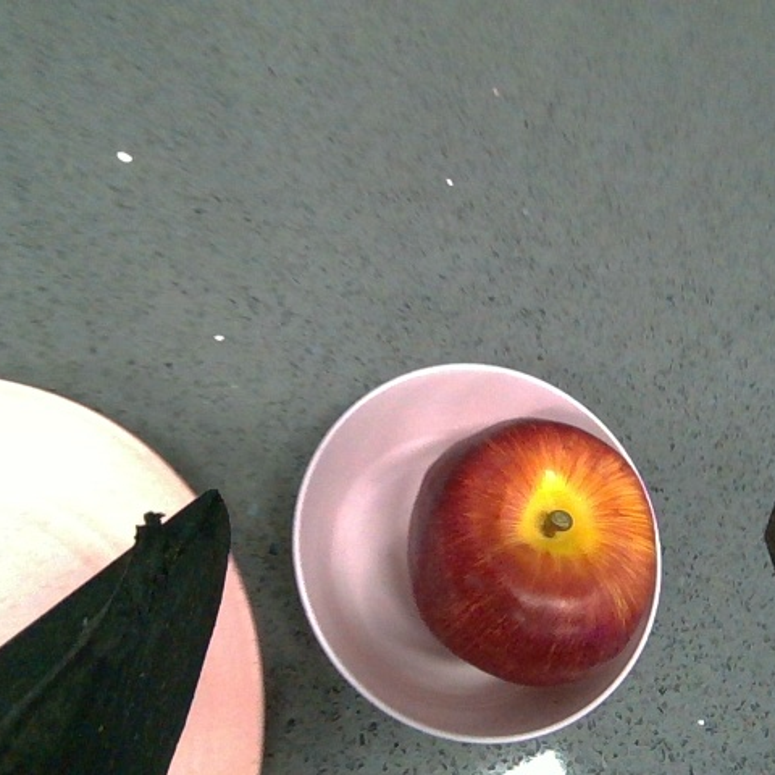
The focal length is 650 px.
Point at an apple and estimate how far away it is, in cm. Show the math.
Pixel: (532, 536)
Edges: (532, 418), (532, 685)
Apparent size = 685 - 418 = 267 px
Physical size ≈ 7.9 cm
Depth = focal length · physical size / apparent size = 650 · 7.9 / 267 = 19.2 cm
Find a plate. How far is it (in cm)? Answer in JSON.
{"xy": [36, 488], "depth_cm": 22.0}
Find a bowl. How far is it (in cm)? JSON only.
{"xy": [370, 464], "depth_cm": 24.2}
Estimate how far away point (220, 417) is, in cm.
25.6
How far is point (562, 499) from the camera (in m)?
0.188
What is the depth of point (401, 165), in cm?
33.8
